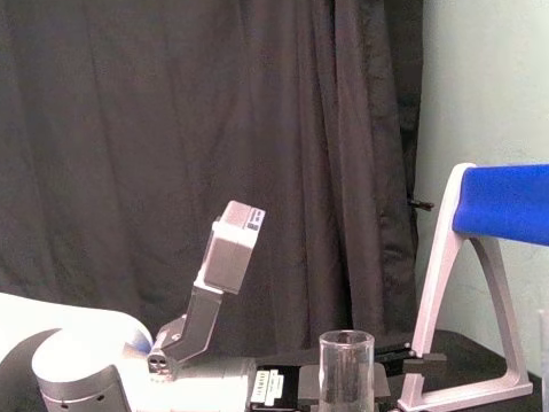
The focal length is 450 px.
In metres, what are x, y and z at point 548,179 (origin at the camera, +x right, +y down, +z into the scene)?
(0.227, -0.022, 0.354)

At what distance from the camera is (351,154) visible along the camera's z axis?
0.863 metres

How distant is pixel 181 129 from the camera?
3.808 feet

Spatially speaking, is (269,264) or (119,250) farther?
(119,250)

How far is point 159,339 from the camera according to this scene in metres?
0.311

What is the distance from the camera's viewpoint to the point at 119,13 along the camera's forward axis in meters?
1.167

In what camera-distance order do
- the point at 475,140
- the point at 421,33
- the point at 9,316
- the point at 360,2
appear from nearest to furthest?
1. the point at 9,316
2. the point at 360,2
3. the point at 475,140
4. the point at 421,33

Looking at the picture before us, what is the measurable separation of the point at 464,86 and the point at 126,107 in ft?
2.728

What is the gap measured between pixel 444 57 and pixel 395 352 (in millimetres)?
967

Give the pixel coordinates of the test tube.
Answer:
(345, 378)

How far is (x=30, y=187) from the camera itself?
3.964ft

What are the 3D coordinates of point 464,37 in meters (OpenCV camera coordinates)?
(0.446, -0.396, 1.030)

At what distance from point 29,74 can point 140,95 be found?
0.947 ft

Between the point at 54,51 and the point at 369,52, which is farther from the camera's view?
the point at 54,51

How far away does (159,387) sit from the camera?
0.311 metres

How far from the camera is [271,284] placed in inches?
43.58

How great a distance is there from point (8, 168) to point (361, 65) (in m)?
0.931

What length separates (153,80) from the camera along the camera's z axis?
45.79 inches
